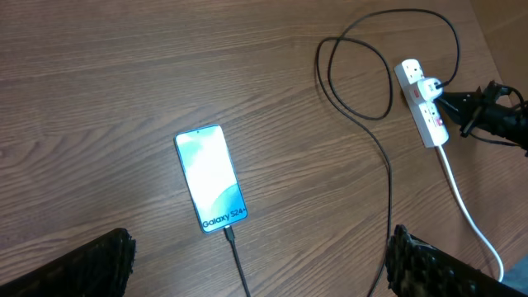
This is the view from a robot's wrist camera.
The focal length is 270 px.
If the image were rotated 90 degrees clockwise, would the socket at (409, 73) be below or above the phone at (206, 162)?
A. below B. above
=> A
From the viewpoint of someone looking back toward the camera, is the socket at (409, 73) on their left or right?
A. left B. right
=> A
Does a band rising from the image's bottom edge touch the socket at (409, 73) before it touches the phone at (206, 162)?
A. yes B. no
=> B
